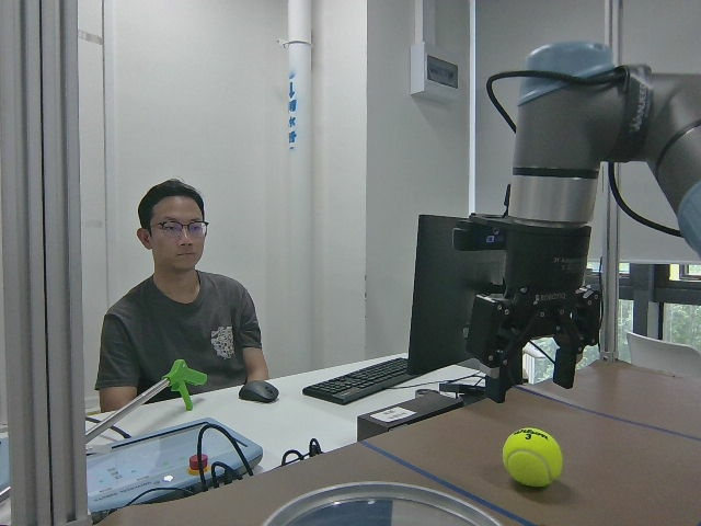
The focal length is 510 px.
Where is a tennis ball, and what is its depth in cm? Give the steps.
Pixel: (531, 455)
Endpoints: (503, 457), (562, 457)
Size in pixels = 562 - 503 = 59 px
Physical size ≈ 6.8 cm
Depth = focal length * physical size / size in pixels = 510 * 6.8 / 59 = 58.8 cm
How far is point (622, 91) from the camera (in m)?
0.436
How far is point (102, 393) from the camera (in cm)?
133.0
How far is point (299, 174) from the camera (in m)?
2.538
